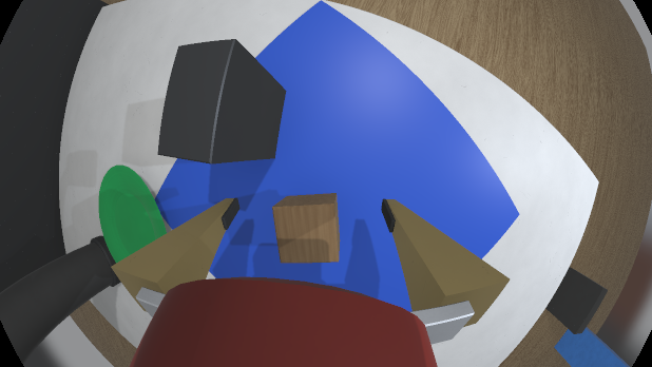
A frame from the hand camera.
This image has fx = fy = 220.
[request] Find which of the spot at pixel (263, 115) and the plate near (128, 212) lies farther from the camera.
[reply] plate near (128, 212)
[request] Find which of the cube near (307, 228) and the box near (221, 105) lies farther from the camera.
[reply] cube
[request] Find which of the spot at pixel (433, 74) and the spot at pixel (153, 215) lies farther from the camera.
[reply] spot at pixel (153, 215)
